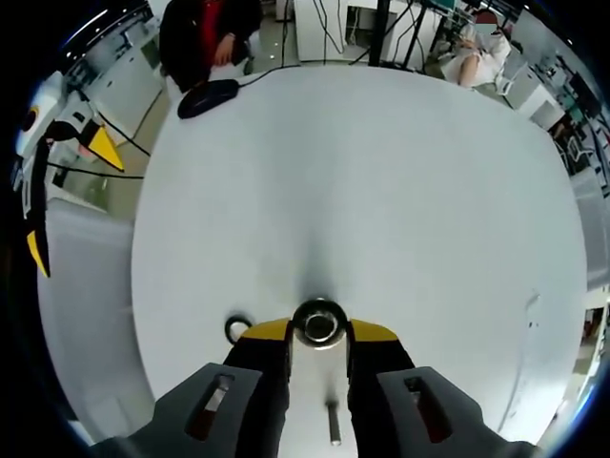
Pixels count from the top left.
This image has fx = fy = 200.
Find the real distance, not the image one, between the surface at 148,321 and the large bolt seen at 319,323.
approx. 22.6 cm
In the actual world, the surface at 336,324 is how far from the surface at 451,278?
approx. 14.8 cm
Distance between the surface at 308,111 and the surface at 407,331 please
approx. 28.4 cm
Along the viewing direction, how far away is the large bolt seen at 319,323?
approx. 11.6 cm
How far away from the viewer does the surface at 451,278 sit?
approx. 17.7 cm
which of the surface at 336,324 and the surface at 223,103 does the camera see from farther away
the surface at 223,103
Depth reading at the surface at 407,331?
approx. 16.7 cm
